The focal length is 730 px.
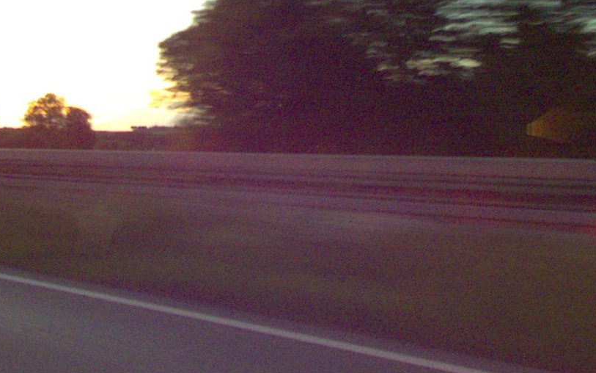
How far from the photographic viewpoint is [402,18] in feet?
66.7

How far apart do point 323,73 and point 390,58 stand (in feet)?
8.99

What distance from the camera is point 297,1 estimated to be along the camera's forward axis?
2300 centimetres

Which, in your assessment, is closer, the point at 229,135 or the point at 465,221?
the point at 465,221

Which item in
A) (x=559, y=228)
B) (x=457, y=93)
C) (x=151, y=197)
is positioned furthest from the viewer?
(x=457, y=93)

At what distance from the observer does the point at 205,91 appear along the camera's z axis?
2562 centimetres

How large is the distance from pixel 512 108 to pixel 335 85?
6204 millimetres

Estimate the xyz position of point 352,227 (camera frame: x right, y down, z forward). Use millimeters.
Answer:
(553, 414, 8126)

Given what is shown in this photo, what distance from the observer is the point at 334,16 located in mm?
25147

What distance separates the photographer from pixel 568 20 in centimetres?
2021

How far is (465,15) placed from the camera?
2065cm

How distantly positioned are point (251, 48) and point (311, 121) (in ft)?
10.8

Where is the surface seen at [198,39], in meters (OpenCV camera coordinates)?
(-3.96, -5.69, 28.71)

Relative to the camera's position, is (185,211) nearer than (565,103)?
Yes

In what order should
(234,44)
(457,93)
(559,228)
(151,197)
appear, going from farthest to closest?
(234,44) → (457,93) → (151,197) → (559,228)

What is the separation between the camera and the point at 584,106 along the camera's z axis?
1970cm

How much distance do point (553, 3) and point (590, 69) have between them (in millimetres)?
1814

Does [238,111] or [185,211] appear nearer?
[185,211]

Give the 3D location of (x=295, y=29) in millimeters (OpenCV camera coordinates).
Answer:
(-93, -5049, 24324)

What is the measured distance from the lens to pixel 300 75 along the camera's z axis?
74.8 ft

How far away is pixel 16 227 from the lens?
9594 mm

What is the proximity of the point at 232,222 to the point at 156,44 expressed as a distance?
25.4 metres

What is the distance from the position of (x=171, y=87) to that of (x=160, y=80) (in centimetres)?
221
